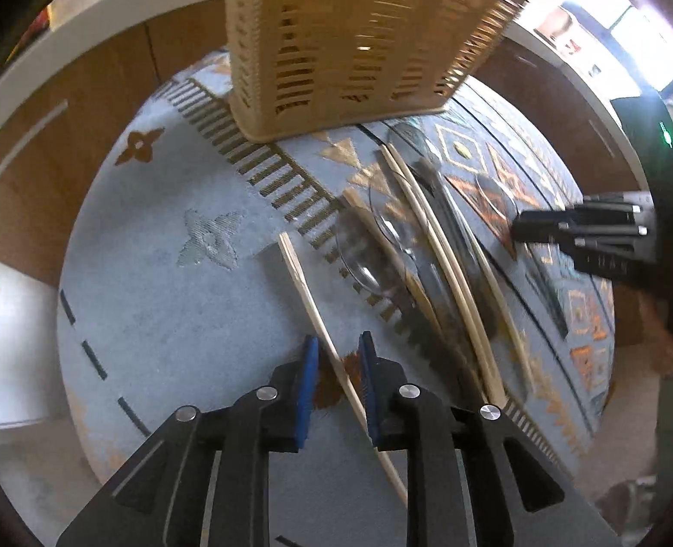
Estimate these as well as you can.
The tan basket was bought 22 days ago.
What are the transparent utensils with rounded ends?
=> They are clear plastic spoons.
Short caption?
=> Gripper over chopsticks and clear spoons
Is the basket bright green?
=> No, the basket is tan.
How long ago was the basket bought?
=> 22 days ago
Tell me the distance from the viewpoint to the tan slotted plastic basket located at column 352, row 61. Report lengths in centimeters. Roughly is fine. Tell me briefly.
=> Around 11 cm.
